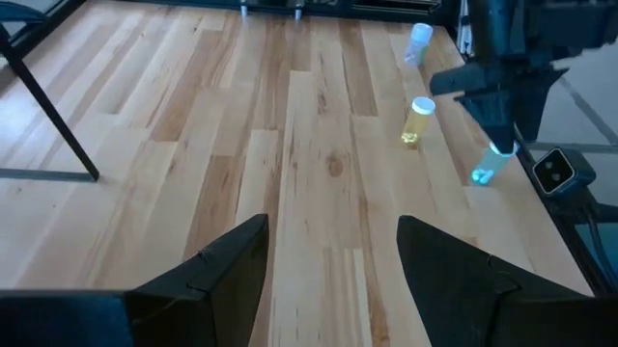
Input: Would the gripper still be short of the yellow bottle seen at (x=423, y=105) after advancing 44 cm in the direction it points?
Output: No
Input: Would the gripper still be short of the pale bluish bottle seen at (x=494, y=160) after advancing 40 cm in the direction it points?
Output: No
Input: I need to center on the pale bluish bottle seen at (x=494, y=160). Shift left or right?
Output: right
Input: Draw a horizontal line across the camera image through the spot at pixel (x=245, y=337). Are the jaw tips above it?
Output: Yes
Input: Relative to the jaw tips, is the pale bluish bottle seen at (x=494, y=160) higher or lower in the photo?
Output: Higher
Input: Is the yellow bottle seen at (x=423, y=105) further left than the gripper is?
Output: No
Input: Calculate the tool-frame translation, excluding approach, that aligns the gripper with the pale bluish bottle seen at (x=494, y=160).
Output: 19.9 cm to the right and 4.9 cm down
